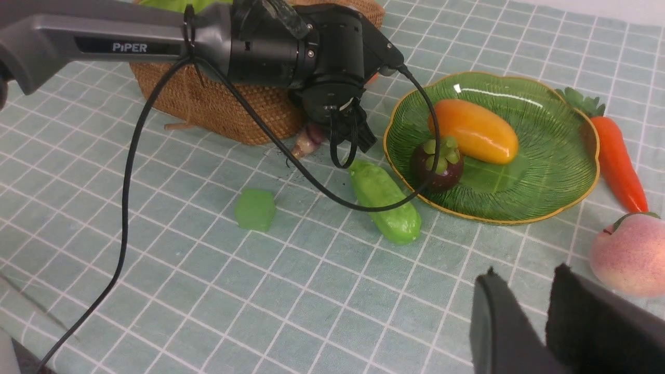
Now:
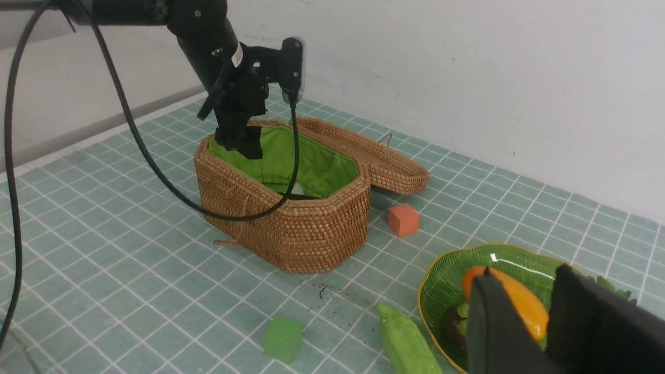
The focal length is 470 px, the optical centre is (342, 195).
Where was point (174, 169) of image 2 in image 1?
hidden
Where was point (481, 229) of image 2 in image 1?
[445, 62]
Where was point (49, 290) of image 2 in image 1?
[4, 207]
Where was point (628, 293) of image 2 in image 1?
[597, 99]
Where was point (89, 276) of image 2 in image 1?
[43, 186]
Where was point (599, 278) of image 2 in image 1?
[567, 89]
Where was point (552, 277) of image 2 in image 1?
[520, 98]
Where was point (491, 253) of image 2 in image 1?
[455, 84]
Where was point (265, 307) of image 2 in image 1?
[232, 183]
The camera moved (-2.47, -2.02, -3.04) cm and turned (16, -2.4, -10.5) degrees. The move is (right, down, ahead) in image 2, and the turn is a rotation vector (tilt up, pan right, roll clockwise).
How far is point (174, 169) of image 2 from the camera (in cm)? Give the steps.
Same point in image 1: hidden, so can't triangulate
Depth by eye ≈ 89.2 cm
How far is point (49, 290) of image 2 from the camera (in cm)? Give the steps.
Same point in image 1: (4, 207)
Lens distortion: small
Without the rotation = (4, 207) rotated by (-16, 2.4, 10.5) degrees = (16, 278)
Parallax in x = 16 − 49 = -33 px
Pixels from centre = 16 − 342 = -326 px
Depth = (focal length × move right − pixels from centre × move ahead) / parallax = (470 × (-2.47) − (-326) × (-3.04)) / (-33) = (-1160.9 − 991.04) / (-33) = -2151.94 / (-33) = 65.2 cm
